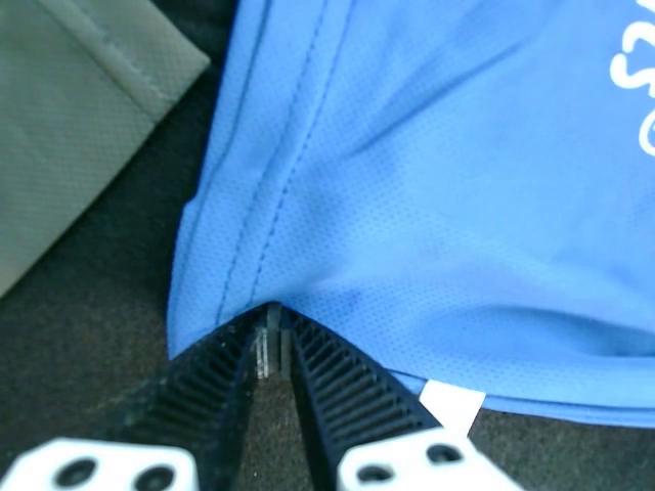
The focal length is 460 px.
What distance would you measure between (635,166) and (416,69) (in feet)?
0.260

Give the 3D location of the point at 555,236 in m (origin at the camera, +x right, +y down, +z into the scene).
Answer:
(0.072, -0.003, 0.146)

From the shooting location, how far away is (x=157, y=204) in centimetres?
14.4

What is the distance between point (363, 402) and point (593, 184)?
0.360 ft

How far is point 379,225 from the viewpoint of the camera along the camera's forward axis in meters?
0.127

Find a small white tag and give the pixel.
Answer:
(450, 404)

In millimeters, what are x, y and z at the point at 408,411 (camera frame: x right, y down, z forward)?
(15, 31, 87)

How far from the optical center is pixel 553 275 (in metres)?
0.144

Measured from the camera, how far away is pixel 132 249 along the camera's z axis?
0.479 ft

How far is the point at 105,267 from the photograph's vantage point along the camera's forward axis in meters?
0.147

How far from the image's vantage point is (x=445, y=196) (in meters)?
0.135

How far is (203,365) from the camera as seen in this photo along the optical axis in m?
0.095

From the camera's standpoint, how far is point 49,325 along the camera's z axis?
0.489 feet

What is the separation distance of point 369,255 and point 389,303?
1.9cm

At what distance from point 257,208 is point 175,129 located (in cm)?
4.1
